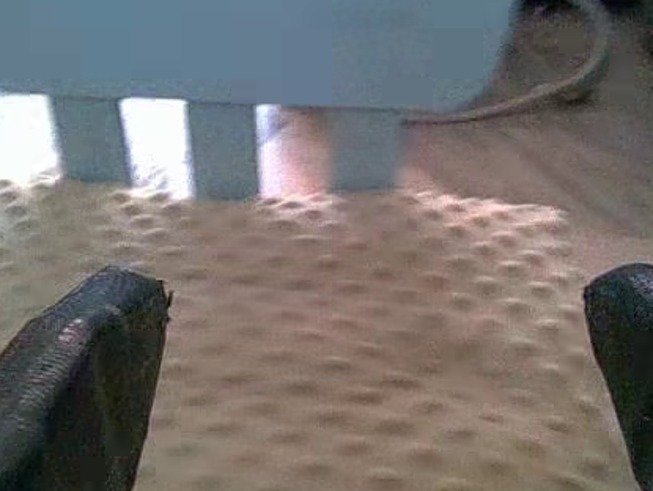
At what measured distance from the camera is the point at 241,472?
25.0 centimetres

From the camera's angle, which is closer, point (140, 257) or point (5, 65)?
point (140, 257)

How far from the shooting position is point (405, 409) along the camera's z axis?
10.65 inches

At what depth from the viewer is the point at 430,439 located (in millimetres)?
260

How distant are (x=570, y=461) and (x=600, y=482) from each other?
1.3cm

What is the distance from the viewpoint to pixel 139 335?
89 millimetres

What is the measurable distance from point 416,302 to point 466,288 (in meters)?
0.03

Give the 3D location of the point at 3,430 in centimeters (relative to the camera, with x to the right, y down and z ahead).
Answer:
(-3.1, 1.8, 6.2)

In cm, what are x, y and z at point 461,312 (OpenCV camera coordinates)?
(6.6, 3.2, 31.4)

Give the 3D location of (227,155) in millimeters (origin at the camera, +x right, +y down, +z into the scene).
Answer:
(-63, -58, 417)

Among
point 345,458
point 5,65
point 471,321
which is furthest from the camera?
point 5,65

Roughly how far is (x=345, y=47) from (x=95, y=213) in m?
0.18

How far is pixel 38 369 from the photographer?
69mm

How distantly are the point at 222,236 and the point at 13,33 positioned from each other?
7.51 inches

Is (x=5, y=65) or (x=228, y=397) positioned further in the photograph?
(x=5, y=65)

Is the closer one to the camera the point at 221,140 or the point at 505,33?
the point at 505,33

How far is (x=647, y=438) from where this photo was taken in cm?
8.7

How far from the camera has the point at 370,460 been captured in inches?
9.96

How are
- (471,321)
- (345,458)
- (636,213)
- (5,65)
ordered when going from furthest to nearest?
(636,213) > (5,65) > (471,321) > (345,458)

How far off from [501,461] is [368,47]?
23.3 cm

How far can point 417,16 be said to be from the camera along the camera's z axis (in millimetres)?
354

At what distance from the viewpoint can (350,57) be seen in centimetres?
37.3

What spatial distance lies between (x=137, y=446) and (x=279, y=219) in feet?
0.93
